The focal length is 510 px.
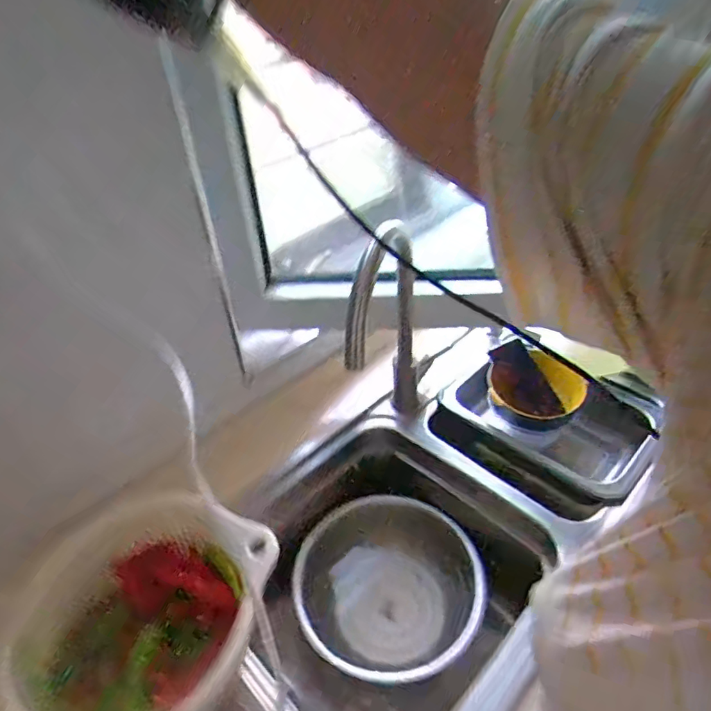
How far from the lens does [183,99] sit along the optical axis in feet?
1.890

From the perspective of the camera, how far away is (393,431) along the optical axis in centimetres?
82.4

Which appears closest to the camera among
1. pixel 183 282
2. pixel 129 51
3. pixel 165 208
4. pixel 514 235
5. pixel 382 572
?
pixel 514 235

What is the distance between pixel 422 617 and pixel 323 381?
383 mm

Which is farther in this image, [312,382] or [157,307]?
[312,382]

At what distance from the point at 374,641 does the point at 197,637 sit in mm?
303

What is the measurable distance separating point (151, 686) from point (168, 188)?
0.540 metres

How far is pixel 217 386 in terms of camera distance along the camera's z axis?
2.585 ft

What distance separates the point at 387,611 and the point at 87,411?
19.92 inches

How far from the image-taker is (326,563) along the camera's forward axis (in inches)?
31.02

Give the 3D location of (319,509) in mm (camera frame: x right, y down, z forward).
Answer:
(-57, 245, 815)

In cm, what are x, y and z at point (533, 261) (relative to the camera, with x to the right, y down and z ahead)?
(8.9, -4.7, 25.7)

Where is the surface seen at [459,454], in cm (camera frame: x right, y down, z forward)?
(15.7, 14.9, 77.2)

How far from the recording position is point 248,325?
0.766 metres

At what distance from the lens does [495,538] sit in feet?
2.374

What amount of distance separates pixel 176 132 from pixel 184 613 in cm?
52.3

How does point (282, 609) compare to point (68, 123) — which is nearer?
point (68, 123)

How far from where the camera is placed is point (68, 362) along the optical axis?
56.7 centimetres

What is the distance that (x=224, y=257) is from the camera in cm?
70.1

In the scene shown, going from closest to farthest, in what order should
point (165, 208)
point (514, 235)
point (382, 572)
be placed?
point (514, 235) < point (165, 208) < point (382, 572)

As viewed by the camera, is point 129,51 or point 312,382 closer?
point 129,51

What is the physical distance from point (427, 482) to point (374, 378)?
7.31 inches

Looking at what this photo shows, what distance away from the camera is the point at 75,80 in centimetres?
52.8
